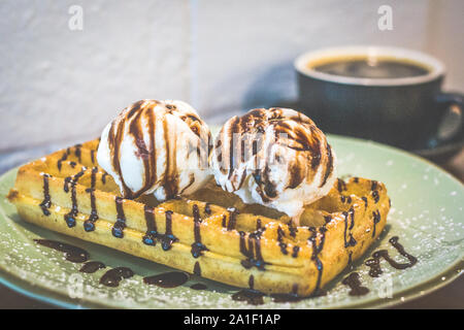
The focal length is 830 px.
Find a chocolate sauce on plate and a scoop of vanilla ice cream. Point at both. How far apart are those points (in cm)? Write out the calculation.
Chocolate sauce on plate: at (66, 250), depth ≈ 38.2 cm
Scoop of vanilla ice cream: at (274, 160), depth ≈ 36.2 cm
Gap across the image ≈ 10.3 cm
Depth gap = 38.2 - 36.2 = 2.0 cm
Straight-line distance = √(gap across the image² + depth gap²) = √(10.3² + 2.0²) = 10.5 cm
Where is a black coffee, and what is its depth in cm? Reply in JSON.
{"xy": [371, 68], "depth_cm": 54.3}
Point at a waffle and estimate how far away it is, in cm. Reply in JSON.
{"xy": [206, 224], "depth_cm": 35.9}
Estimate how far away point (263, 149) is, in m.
0.365
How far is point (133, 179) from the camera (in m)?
0.378
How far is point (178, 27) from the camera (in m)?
0.548
